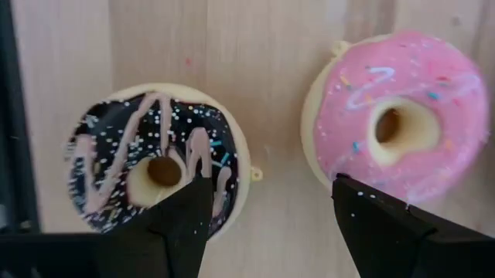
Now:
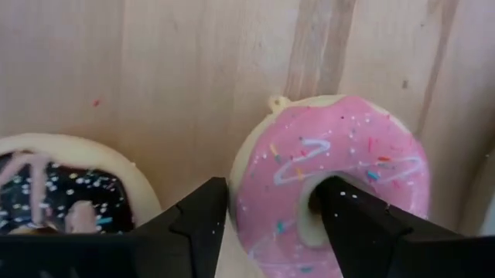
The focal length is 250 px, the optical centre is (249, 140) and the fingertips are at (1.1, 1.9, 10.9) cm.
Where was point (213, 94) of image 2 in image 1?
[282, 47]
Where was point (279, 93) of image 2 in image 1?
[340, 40]
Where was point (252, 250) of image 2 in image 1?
[331, 171]
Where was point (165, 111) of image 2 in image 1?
[243, 65]
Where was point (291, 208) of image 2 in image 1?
[363, 129]
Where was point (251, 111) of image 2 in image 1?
[316, 59]
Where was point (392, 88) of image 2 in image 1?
[443, 26]
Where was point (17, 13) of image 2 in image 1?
out of view
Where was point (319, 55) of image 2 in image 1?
[373, 6]
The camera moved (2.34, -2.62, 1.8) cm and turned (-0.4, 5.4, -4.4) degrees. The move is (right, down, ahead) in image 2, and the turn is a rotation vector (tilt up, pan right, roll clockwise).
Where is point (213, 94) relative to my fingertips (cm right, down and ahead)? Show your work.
In image 1: (282, 47)
Lens distortion: small
Corrected for the turn = (282, 47) rotated by (0.4, -5.4, 4.4) degrees = (265, 48)
Parallax in x = 265 - 213 = 52 px
Pixels from centre = 265 - 249 = 16 px
Depth = (focal length × move right - pixels from centre × move ahead) / parallax = (250 × 2.34 - 16 × 1.8) / 52 = (585 - 28.8) / 52 = 556.2 / 52 = 10.7 cm
Right of the camera = (x - centre x) × depth / focal length = (213 - 249) × 10.7 / 250 = -1.5 cm
Down from the camera = (y - centre y) × depth / focal length = (94 - 140) × 10.7 / 250 = -2.0 cm
Offset = (right, down, depth) - fingertips = (-1.5, -2.0, 10.7) - (1.1, 1.9, 10.9) = (-2.6, -3.9, -0.2) cm
Would closing now pinch that exact spot? no
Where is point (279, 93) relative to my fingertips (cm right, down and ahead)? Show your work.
In image 1: (340, 40)
Lens distortion: small
Corrected for the turn = (340, 40) rotated by (0.4, -5.4, 4.4) degrees = (322, 47)
Parallax in y = 47 - 93 = -46 px
Pixels from centre = 47 - 140 = -93 px
Depth = (focal length × move down - pixels from centre × move ahead) / parallax = (250 × (-2.62) - (-93) × 1.8) / (-46) = (-655 - (-167.4)) / (-46) = -487.6 / (-46) = 10.6 cm
Right of the camera = (x - centre x) × depth / focal length = (279 - 249) × 10.6 / 250 = 1.3 cm
Down from the camera = (y - centre y) × depth / focal length = (93 - 140) × 10.6 / 250 = -2.0 cm
Offset = (right, down, depth) - fingertips = (1.3, -2.0, 10.6) - (1.1, 1.9, 10.9) = (0.2, -3.9, -0.3) cm
Would closing now pinch that exact spot? no
